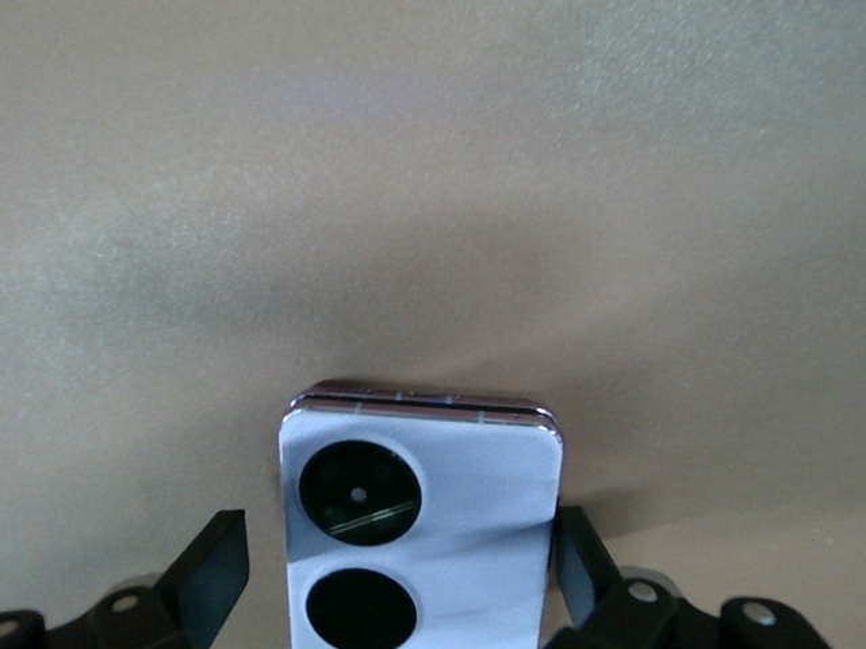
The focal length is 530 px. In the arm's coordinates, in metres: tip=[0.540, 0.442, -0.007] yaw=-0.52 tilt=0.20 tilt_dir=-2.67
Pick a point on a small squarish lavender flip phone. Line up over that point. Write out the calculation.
Small squarish lavender flip phone: pixel (422, 529)
Going straight down, the gripper lands at: (401, 517)
Offset right in the image ≈ 0.010 m
Offset up in the image ≈ 0.011 m, ignoring height (the point only appears below the landing spot because of the viewpoint)
Image right, in the arm's axes = (cos(yaw), sin(yaw)) = (cos(-0.52), sin(-0.52)) = (0.868, -0.497)
Image up, in the arm's axes = (-sin(yaw), cos(yaw)) = (0.497, 0.868)
Move = offset right × image right + offset up × image up = 0.010 × (0.868, -0.497) + 0.011 × (0.497, 0.868) = (0.014, 0.005) m
Goal = tip + move = (0.540, 0.442) + (0.014, 0.005) = (0.554, 0.447) m
Length of the move = √(0.014² + 0.005²) = 0.015 m
Already lined up (within 0.02 m)? 0.015 < 0.02, so yes
